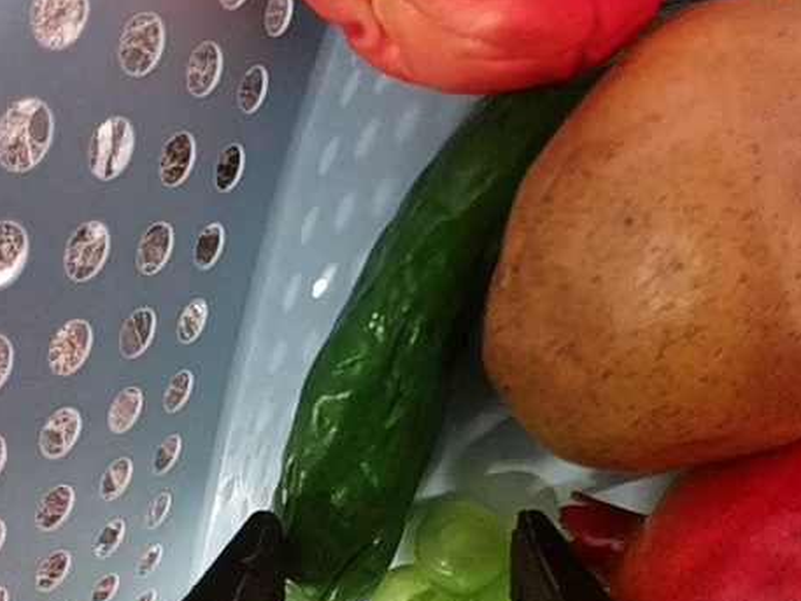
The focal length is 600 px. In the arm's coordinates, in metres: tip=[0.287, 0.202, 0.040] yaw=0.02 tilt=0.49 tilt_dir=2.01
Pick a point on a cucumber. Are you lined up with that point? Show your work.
Cucumber: at (372, 402)
Spot straight below the gripper: (402, 533)
Gap right in the picture ≈ -0.003 m
Gap up in the picture ≈ 0.026 m
Picture right, in the arm's axes = (cos(yaw), sin(yaw)) = (cos(0.02), sin(0.02)) = (1.000, 0.020)
Picture up, in the arm's axes = (-sin(yaw), cos(yaw)) = (-0.020, 1.000)
Move = gap right × picture right + gap up × picture up = -0.003 × (1.000, 0.020) + 0.026 × (-0.020, 1.000) = (-0.004, 0.026) m
New position = tip + move = (0.287, 0.202) + (-0.004, 0.026) = (0.283, 0.228) m
Distance to move = √((-0.004)² + 0.026²) = 0.026 m
Lined up (within 0.02 m)? 0.026 ≥ 0.02, so no
